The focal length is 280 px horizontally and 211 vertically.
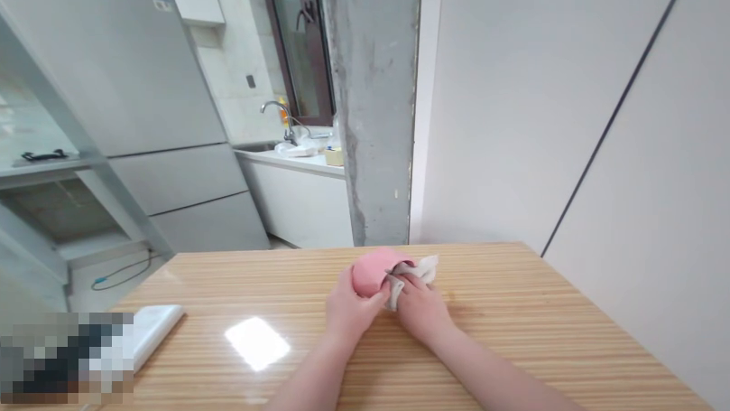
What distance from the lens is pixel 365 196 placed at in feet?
3.099

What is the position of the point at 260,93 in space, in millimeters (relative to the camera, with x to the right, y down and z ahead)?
(-739, -1022, 2222)

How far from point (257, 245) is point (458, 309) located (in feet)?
5.300

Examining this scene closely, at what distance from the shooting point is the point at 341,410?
271mm

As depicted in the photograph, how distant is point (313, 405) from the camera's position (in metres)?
0.243

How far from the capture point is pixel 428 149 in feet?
2.526

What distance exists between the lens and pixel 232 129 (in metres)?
2.638

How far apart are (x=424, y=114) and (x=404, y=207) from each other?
0.304m

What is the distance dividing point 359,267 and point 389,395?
213 millimetres

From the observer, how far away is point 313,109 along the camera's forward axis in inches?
82.63

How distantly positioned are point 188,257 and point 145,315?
0.226 metres

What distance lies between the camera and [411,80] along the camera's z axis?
670 mm

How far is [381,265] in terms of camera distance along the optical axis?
0.378 meters

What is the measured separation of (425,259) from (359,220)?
0.609m

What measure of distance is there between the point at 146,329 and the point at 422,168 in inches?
30.13

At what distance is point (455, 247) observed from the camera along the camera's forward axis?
639 millimetres

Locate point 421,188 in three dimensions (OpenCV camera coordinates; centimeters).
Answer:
(16.7, -6.3, 84.6)

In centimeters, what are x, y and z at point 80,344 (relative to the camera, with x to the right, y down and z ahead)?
(-44.0, 27.9, 38.3)
